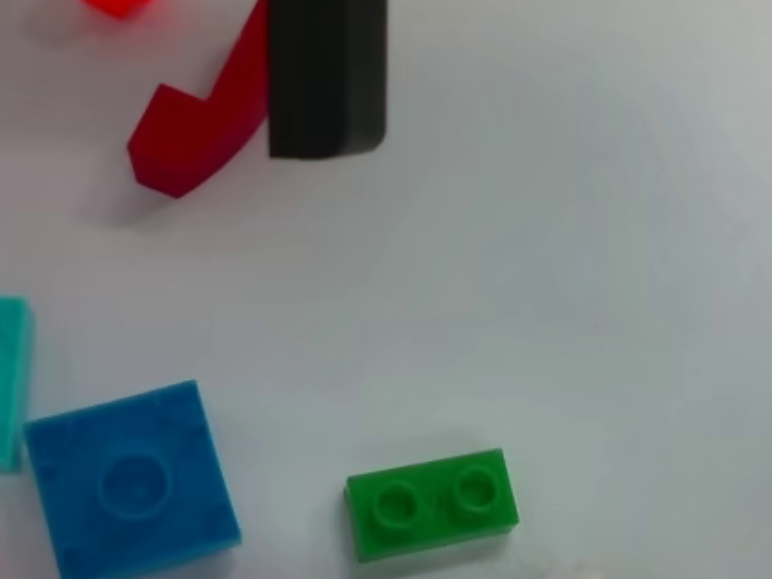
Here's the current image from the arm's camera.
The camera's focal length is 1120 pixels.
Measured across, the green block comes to 1.6 cm.
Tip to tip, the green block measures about 3.1 cm.
